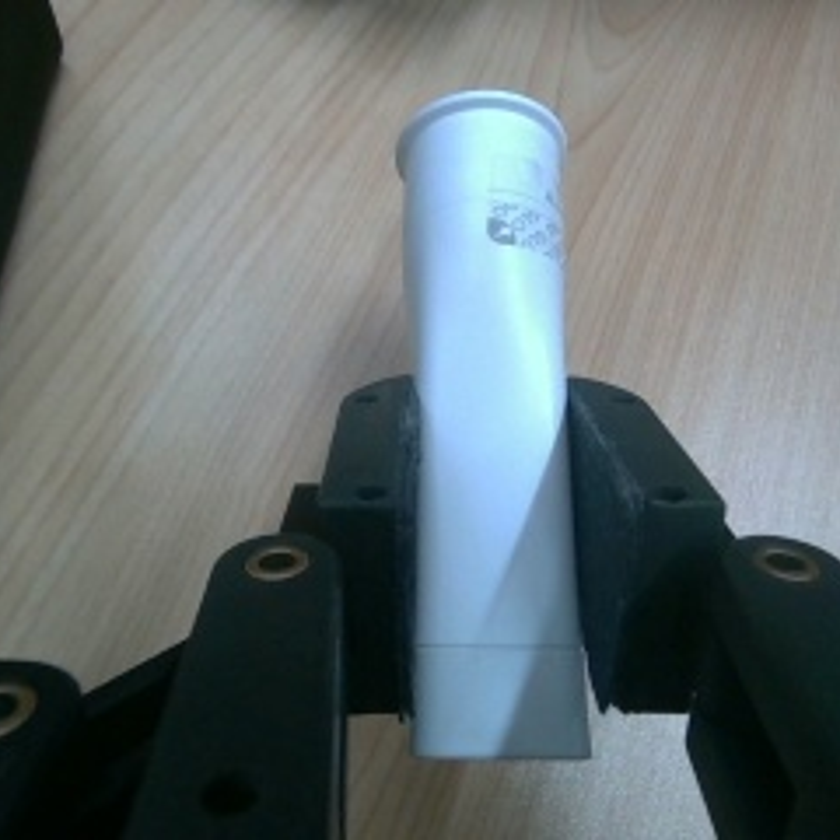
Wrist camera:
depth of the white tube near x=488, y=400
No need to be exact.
Depth: 4 inches.
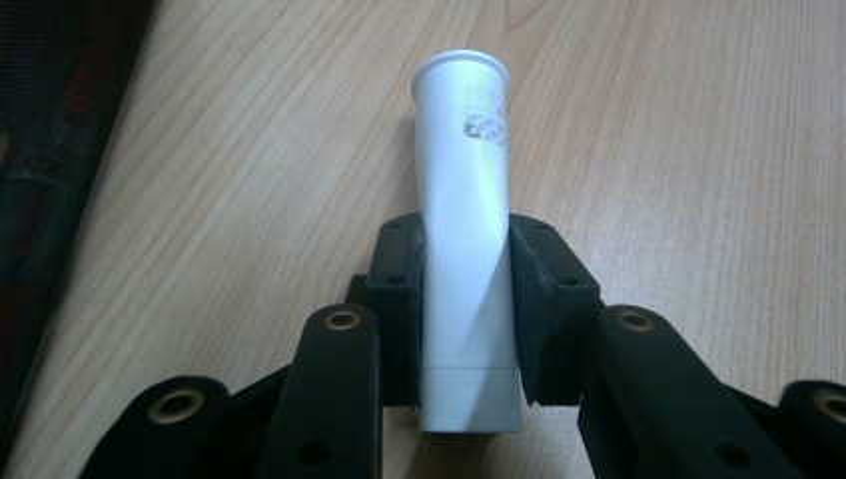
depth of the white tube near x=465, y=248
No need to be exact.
Depth: 3 inches.
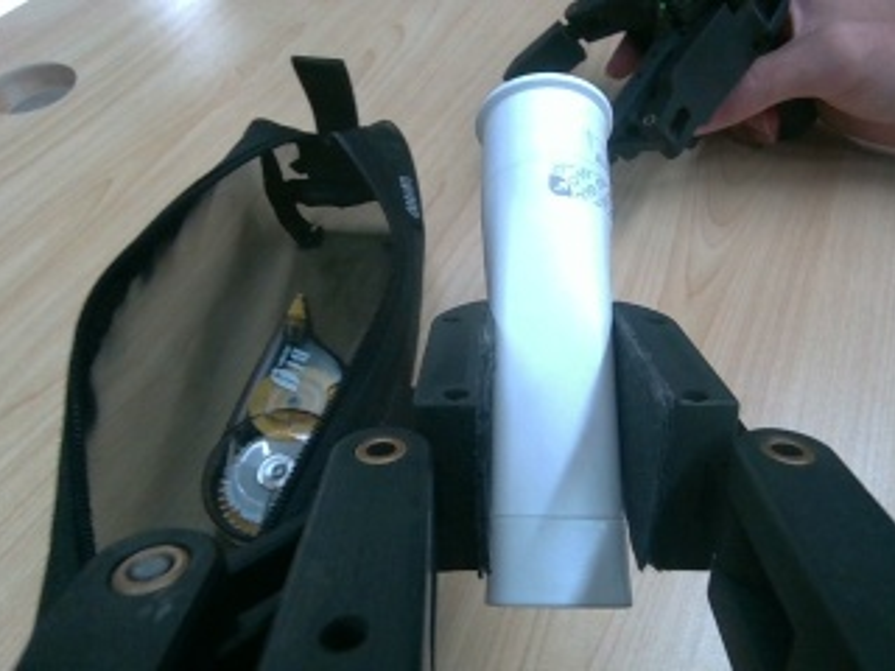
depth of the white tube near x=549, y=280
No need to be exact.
Depth: 4 inches.
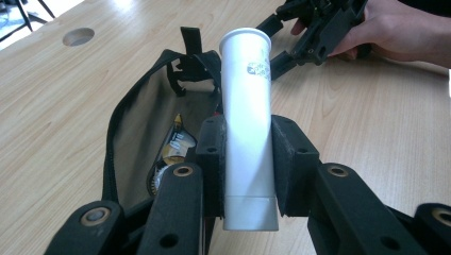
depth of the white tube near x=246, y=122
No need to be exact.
Depth: 4 inches.
